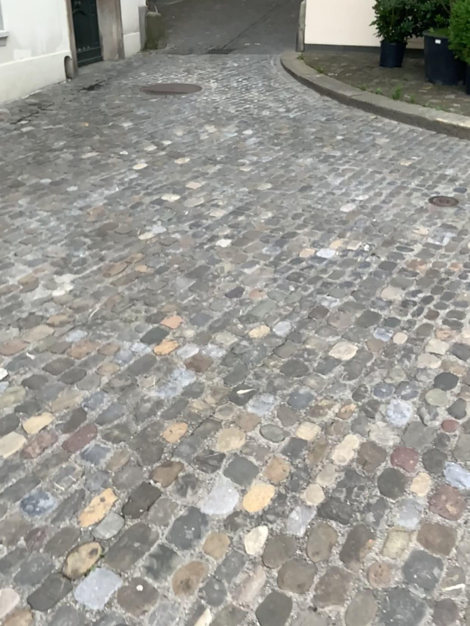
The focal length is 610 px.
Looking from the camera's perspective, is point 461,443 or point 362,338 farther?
point 362,338

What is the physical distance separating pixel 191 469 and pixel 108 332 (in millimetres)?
852

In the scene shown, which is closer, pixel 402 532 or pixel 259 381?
pixel 402 532

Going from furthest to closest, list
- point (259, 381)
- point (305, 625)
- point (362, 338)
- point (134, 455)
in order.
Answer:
point (362, 338) > point (259, 381) > point (134, 455) > point (305, 625)

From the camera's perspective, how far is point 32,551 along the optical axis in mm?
1652

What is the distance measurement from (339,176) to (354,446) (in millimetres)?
2668

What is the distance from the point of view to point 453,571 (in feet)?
5.19

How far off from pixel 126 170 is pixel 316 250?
1.81 m

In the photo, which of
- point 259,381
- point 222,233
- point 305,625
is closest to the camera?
point 305,625

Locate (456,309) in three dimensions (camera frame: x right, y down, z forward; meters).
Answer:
(0.99, -0.01, 2.70)

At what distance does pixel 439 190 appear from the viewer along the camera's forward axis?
4011mm

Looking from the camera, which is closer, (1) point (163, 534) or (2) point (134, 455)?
(1) point (163, 534)

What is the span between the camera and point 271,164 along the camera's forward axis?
446cm

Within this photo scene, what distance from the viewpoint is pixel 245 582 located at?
1566 mm

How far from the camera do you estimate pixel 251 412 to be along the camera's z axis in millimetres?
2135

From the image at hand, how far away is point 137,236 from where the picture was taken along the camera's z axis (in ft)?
11.1

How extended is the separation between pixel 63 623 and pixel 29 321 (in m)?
1.44

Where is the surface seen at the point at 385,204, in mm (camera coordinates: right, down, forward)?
(942, -680, 3786)

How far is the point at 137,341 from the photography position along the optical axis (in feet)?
8.17

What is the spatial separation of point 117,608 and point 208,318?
1.33m

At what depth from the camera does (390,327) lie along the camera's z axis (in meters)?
2.59

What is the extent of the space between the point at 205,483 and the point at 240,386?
478 millimetres

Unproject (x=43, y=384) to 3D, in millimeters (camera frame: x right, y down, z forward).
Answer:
(-702, 260, 2260)
